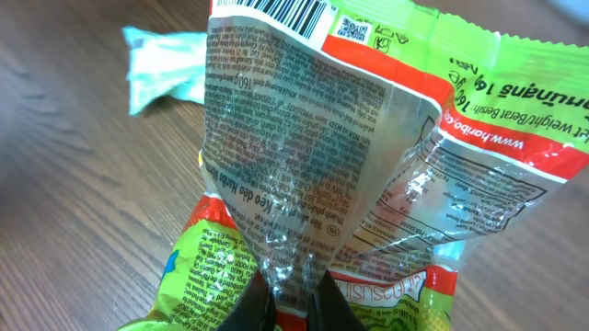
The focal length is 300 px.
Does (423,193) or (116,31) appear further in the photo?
(116,31)

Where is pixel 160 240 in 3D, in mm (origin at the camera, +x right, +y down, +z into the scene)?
(-123, 72, 280)

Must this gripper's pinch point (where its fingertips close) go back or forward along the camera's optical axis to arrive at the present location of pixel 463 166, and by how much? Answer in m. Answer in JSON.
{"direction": "forward", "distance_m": 0.019}

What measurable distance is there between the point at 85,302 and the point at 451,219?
1.099 feet

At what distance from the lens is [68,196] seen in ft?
1.008

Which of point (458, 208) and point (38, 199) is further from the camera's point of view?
point (38, 199)

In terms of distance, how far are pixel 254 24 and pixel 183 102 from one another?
0.205m

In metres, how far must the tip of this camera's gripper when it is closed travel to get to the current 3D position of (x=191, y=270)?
0.033

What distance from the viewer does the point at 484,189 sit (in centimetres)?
11.4

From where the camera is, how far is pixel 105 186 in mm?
299

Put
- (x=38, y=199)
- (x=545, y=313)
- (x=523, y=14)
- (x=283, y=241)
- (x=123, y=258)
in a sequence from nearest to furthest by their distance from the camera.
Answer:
(x=283, y=241), (x=545, y=313), (x=523, y=14), (x=123, y=258), (x=38, y=199)

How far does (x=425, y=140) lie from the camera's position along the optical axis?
11.7 centimetres

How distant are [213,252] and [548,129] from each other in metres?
0.126

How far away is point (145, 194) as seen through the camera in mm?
289

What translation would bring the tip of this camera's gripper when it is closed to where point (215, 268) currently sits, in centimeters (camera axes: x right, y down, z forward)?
(-2.4, -0.1, 0.2)

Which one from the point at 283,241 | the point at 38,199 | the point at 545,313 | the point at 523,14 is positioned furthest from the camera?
the point at 38,199

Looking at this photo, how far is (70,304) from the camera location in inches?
11.45

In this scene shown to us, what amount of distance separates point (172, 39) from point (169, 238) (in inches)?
7.03

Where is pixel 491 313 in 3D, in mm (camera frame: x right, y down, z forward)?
(149, 111, 220)

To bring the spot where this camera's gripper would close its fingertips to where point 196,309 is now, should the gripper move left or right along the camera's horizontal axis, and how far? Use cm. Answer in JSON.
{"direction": "left", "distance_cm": 3.0}

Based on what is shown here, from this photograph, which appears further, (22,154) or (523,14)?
(22,154)

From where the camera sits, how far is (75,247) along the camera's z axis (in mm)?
298

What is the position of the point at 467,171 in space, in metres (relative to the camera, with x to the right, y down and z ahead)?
(0.068, 0.003, 0.114)

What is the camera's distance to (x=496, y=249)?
224mm

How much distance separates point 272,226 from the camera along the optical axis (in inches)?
3.52

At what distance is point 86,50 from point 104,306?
0.269 m

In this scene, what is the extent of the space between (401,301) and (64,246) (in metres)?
0.335
